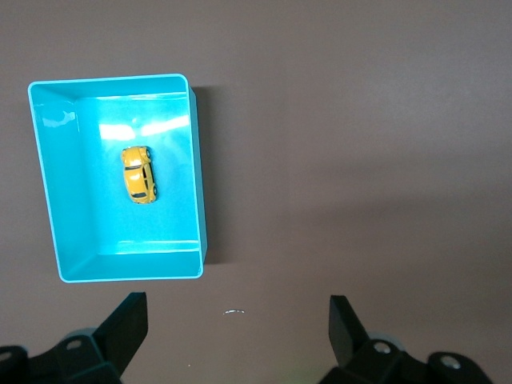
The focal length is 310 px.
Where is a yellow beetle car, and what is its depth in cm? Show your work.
Location: (140, 175)
Edge pixels: (133, 146), (143, 203)
Apparent span = sqrt((143 - 133)^2 + (203 - 146)^2) = 58 px
Real span ≈ 10.3 cm
Distance = focal length * real span / apparent span = 310 * 10.3 / 58 = 55.1 cm
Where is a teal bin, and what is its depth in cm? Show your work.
Location: (50, 184)
Edge pixels: (111, 77), (126, 280)
Apparent span = sqrt((126 - 111)^2 + (280 - 77)^2) = 204 px
Real span ≈ 32.3 cm
Distance = focal length * real span / apparent span = 310 * 32.3 / 204 = 49.1 cm
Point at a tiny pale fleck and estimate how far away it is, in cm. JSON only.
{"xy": [230, 311], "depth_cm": 63.1}
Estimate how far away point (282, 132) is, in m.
0.57
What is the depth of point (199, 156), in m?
0.56
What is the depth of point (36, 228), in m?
0.60
